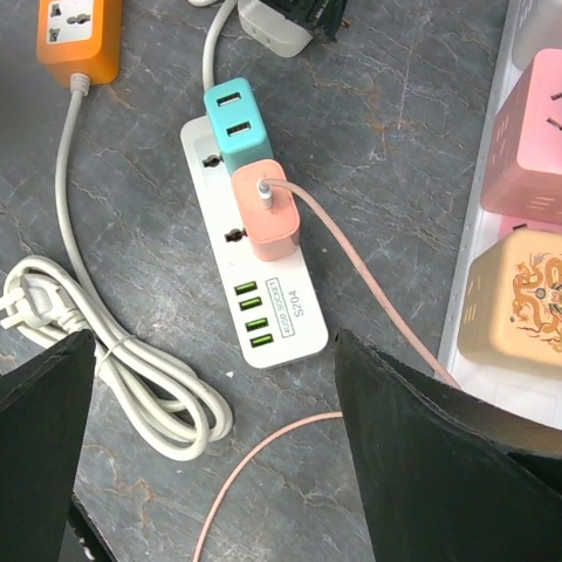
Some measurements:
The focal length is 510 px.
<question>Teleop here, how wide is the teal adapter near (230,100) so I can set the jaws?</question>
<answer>About 26 mm</answer>
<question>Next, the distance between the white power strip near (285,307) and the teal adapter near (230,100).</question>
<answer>About 115 mm</answer>
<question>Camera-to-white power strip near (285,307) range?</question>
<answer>About 284 mm</answer>
